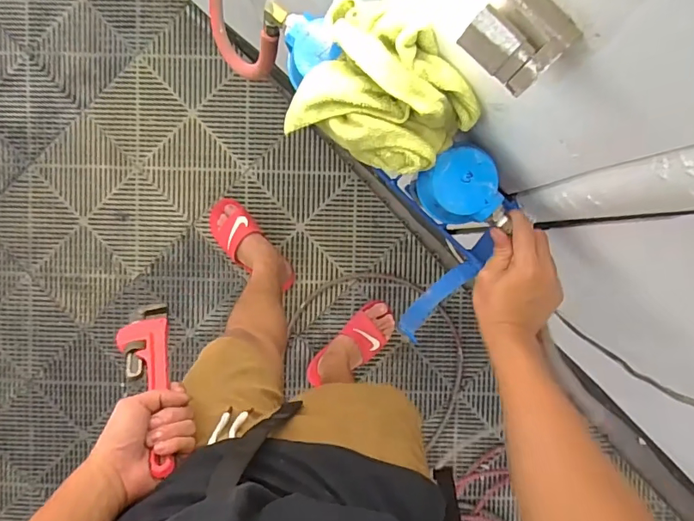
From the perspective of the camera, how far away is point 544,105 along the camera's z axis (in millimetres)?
379

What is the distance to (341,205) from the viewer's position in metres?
1.24

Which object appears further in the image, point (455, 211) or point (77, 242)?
point (77, 242)

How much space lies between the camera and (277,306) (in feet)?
3.12

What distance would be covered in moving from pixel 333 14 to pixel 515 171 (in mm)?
255

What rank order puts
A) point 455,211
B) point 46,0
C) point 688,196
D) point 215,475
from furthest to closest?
point 46,0, point 455,211, point 215,475, point 688,196

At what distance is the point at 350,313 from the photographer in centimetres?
123.3

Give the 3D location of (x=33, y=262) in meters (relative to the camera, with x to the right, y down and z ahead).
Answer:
(-0.814, 0.006, 1.220)

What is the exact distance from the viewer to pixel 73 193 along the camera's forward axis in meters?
1.22

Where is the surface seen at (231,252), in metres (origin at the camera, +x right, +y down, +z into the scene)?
(-0.288, -0.020, 1.184)

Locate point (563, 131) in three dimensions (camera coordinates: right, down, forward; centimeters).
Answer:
(17.5, -10.4, 39.3)

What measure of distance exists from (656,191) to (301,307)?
97.1 cm

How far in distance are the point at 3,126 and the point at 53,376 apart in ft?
2.15

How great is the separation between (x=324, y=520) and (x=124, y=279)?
106.2cm

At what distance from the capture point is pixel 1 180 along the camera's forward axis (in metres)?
1.21

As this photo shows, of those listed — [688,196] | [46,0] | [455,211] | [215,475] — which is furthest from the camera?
[46,0]

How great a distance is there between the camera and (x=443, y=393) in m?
1.23

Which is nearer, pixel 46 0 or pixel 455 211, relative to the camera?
pixel 455 211

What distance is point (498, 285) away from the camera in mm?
493

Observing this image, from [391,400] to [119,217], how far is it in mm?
908

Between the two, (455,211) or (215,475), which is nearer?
(215,475)

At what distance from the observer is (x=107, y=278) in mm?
1224
